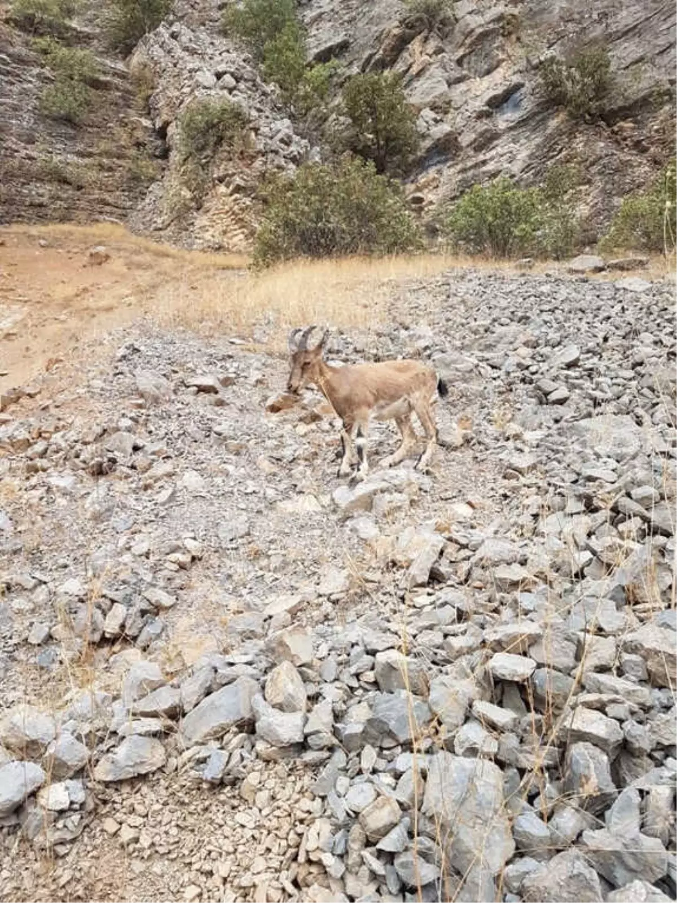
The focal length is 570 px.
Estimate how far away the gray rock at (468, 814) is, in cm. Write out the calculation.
Edges: (443, 752), (464, 876)
Actual size ≈ 40.3 cm
Size in pixels = √((464 - 443)² + (876 - 752)²) = 126 px
Distance from the camera = focal length · actual size / size in pixels = 570 · 40.3 / 126 = 182.3 cm
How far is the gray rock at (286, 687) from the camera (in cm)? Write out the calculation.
Edges: (286, 660), (286, 712)
Actual size ≈ 23.1 cm
Size in pixels = 712 - 660 = 52 px
Distance from the camera = focal length · actual size / size in pixels = 570 · 23.1 / 52 = 253.2 cm
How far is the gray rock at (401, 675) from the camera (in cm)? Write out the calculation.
Edges: (373, 672), (427, 672)
Actual size ≈ 23.4 cm
Size in pixels = 427 - 373 = 54 px
Distance from the camera = focal length · actual size / size in pixels = 570 · 23.4 / 54 = 247.0 cm
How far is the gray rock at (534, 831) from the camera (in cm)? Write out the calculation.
Edges: (531, 811), (532, 856)
Actual size ≈ 14.0 cm
Size in pixels = √((532 - 531)² + (856 - 811)²) = 45 px
Distance from the camera = focal length · actual size / size in pixels = 570 · 14.0 / 45 = 177.3 cm
